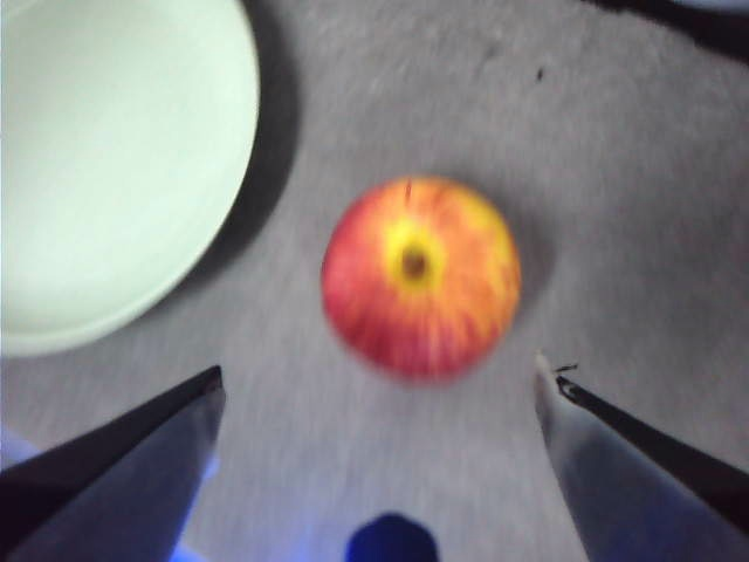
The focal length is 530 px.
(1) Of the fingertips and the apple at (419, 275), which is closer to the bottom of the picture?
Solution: The fingertips
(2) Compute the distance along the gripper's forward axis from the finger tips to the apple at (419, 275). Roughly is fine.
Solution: 56 mm
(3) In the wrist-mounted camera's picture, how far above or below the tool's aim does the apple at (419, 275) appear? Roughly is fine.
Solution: Up: 7 mm
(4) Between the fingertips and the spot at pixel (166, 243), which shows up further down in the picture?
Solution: The fingertips
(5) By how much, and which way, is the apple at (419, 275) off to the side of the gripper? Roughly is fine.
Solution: Right: 13 mm
